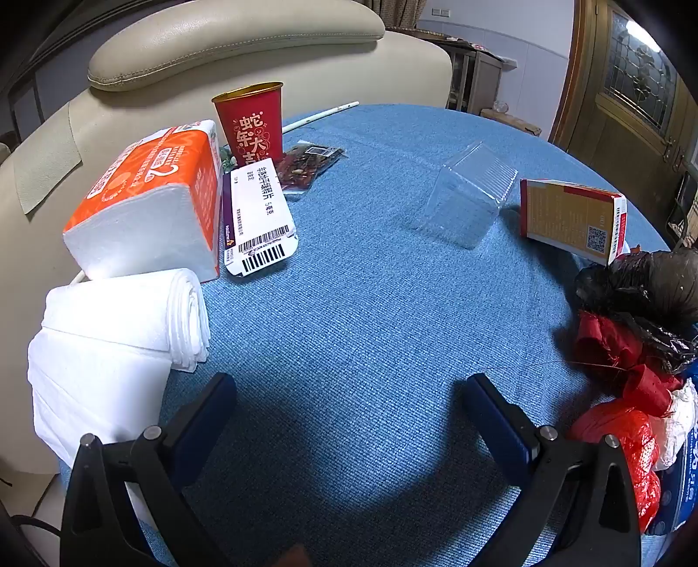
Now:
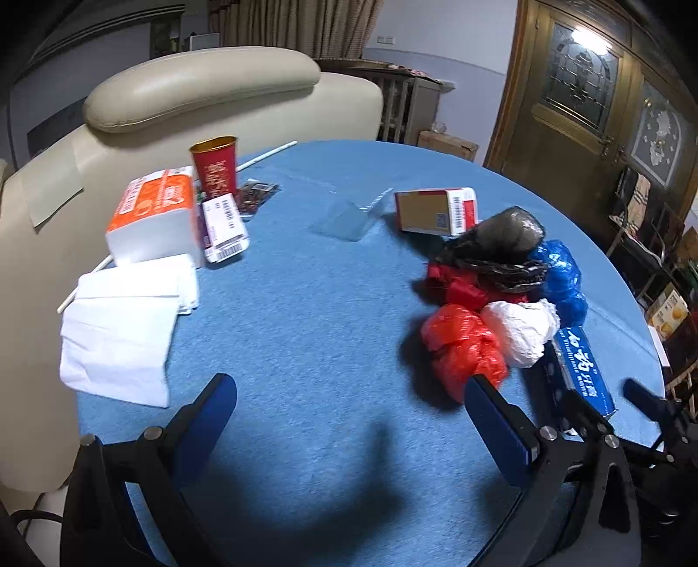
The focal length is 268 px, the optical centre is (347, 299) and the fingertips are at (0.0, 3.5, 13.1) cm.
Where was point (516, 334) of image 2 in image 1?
[671, 443]
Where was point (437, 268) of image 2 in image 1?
[596, 321]
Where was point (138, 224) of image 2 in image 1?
[105, 215]
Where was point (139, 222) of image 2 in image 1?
[106, 212]
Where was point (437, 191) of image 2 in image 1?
[596, 193]
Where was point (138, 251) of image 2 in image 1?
[114, 259]
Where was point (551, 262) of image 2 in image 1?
out of view
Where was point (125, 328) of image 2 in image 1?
[92, 401]
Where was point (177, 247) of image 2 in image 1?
[173, 249]
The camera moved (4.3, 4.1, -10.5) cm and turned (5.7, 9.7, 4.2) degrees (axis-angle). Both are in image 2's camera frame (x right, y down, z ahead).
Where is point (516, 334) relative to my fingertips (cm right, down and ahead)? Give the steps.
In image 1: (671, 443)
Lens distortion: too large to triangulate
Estimated depth ~ 16.1 cm
Right of the camera ~ 11.9 cm
Down from the camera ~ 2.5 cm
From the fingertips = (right, down, depth) - fingertips = (11.9, 2.5, 16.1) - (0.0, 3.5, 13.1) = (11.9, -1.0, 3.0) cm
Would closing now pinch that exact spot? no
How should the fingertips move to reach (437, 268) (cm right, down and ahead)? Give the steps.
In image 1: (596, 321)
Lens distortion: too large to triangulate
Estimated depth ~ 22.5 cm
Right of the camera ~ 7.9 cm
Down from the camera ~ -2.7 cm
From the fingertips = (right, down, depth) - fingertips = (7.9, -2.7, 22.5) - (0.0, 3.5, 13.1) = (7.9, -6.2, 9.4) cm
Would closing now pinch that exact spot? no
